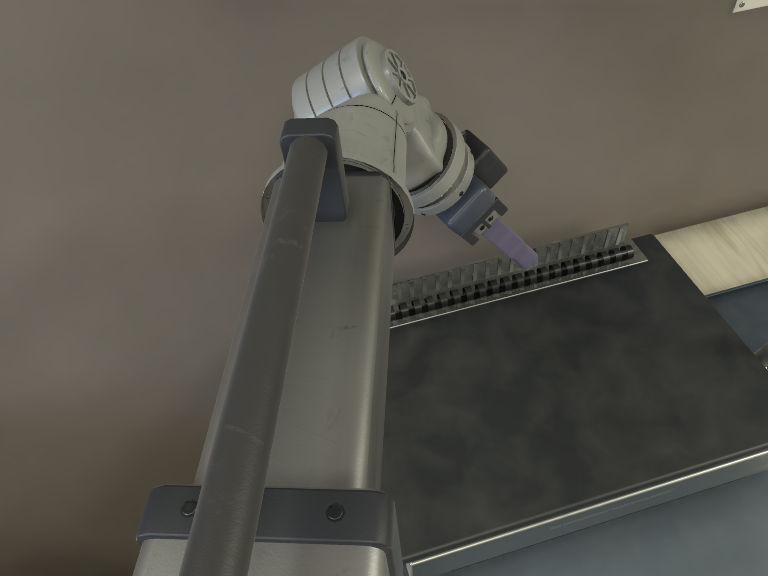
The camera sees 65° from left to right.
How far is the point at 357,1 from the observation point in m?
0.51

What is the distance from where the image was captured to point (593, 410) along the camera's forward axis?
54.6 centimetres

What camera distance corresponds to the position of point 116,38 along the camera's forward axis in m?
0.48

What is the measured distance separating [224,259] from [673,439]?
1.577 ft

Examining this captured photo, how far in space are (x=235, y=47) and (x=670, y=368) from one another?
19.10 inches

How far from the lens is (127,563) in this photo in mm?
1160

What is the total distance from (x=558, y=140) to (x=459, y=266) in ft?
0.62

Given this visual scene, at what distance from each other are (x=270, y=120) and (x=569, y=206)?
397 millimetres

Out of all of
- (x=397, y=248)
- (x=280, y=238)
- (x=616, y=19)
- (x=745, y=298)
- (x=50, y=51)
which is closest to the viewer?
(x=280, y=238)

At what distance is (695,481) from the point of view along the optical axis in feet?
1.71

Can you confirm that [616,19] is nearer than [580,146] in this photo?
Yes

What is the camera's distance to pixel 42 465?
85.9 cm

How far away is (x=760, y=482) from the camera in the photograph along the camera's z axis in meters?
0.57

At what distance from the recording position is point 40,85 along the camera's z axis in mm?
487

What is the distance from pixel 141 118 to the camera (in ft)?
1.74

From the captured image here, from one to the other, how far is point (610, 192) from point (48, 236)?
64.2 centimetres

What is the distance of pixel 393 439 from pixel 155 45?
38.6cm

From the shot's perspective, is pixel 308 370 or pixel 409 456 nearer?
pixel 308 370

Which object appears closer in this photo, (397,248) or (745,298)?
(397,248)

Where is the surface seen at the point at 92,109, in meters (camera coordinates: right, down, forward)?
(-0.247, -0.151, 0.512)

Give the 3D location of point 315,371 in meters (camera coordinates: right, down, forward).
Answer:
(-0.024, 0.029, 0.212)

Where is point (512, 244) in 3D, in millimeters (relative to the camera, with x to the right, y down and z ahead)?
(107, -36, 506)

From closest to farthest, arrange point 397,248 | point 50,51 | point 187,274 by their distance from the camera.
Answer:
point 397,248 → point 50,51 → point 187,274
